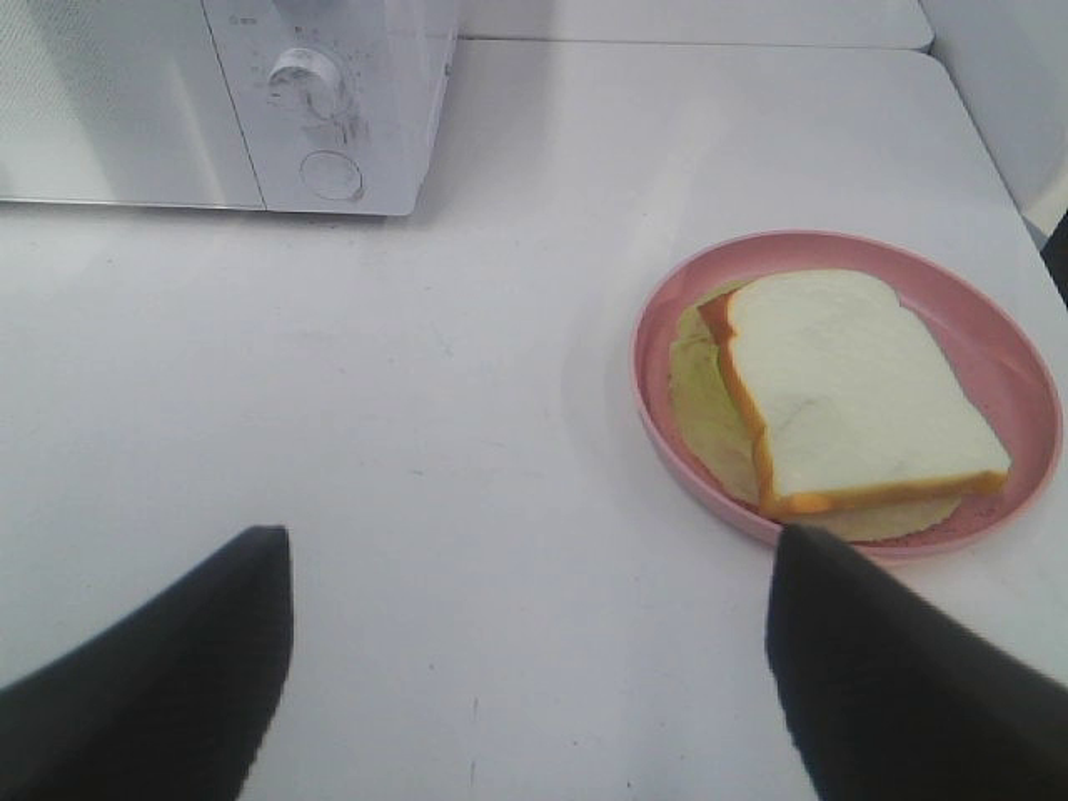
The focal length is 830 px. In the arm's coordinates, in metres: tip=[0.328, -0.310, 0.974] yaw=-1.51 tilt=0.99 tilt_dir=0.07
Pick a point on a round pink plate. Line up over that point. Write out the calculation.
Round pink plate: pixel (659, 426)
Spot straight below the gripper: below the image
Offset right in the image ≈ 0.069 m
Offset up in the image ≈ 0.177 m
Image right, in the arm's axes = (cos(yaw), sin(yaw)) = (cos(-1.51), sin(-1.51)) = (0.061, -0.998)
Image up, in the arm's axes = (-sin(yaw), cos(yaw)) = (0.998, 0.061)
Move = offset right * image right + offset up * image up = 0.069 * (0.061, -0.998) + 0.177 * (0.998, 0.061) = (0.181, -0.058) m
Target = tip + move = (0.328, -0.310) + (0.181, -0.058) = (0.509, -0.368) m
Distance to move = sqrt(0.181^2 + (-0.058)^2) = 0.190 m
Lined up before the move (within 0.02 m)? 0.190 >= 0.02, so no
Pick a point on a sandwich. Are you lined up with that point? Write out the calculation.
Sandwich: pixel (851, 392)
Spot straight below the gripper: below the image
Offset right in the image ≈ 0.150 m
Offset up in the image ≈ 0.168 m
Image right, in the arm's axes = (cos(yaw), sin(yaw)) = (cos(-1.51), sin(-1.51)) = (0.061, -0.998)
Image up, in the arm's axes = (-sin(yaw), cos(yaw)) = (0.998, 0.061)
Move = offset right * image right + offset up * image up = 0.150 * (0.061, -0.998) + 0.168 * (0.998, 0.061) = (0.177, -0.139) m
Target = tip + move = (0.328, -0.310) + (0.177, -0.139) = (0.505, -0.449) m
Distance to move = sqrt(0.177^2 + (-0.139)^2) = 0.225 m
Lined up (within 0.02 m)? 0.225 >= 0.02, so no
